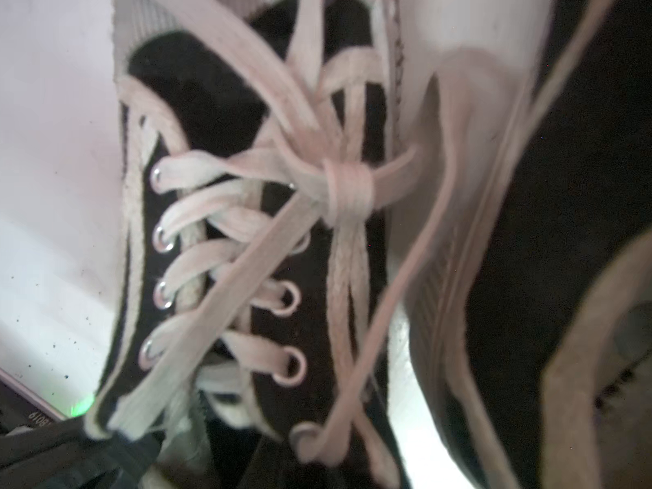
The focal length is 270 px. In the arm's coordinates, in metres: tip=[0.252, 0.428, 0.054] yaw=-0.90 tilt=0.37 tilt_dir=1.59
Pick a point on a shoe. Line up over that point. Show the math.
Shoe: at (257, 90)
Where the gripper would land: (339, 340)
Error right in the picture ~ -0.010 m
Error up in the picture ~ 0.089 m
Picture right, in the arm's axes = (cos(yaw), sin(yaw)) = (cos(-0.90), sin(-0.90)) = (0.622, -0.783)
Picture up, in the arm's axes = (-sin(yaw), cos(yaw)) = (0.783, 0.622)
Move = error right * picture right + error up * picture up = -0.010 * (0.622, -0.783) + 0.089 * (0.783, 0.622) = (0.063, 0.063) m
Goal = tip + move = (0.252, 0.428) + (0.063, 0.063) = (0.315, 0.491) m
Length of the move = sqrt(0.063**2 + 0.063**2) = 0.089 m
Already lined up (within 0.02 m)? 0.089 >= 0.02, so no
